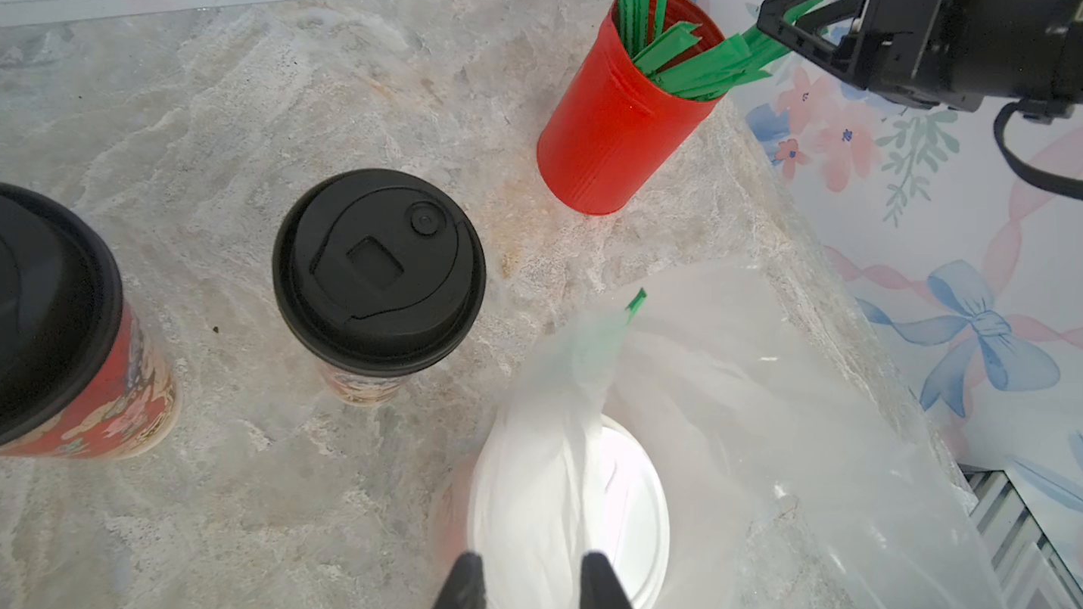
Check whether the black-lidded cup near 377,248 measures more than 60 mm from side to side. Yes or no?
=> Yes
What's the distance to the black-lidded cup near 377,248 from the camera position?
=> Around 211 mm
